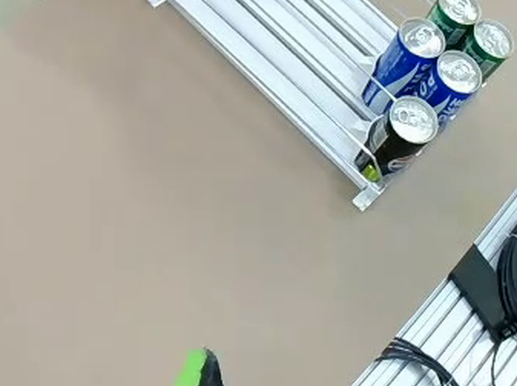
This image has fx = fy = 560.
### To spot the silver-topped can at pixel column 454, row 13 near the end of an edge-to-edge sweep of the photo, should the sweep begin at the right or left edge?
left

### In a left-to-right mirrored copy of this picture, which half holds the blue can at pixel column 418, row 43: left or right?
left

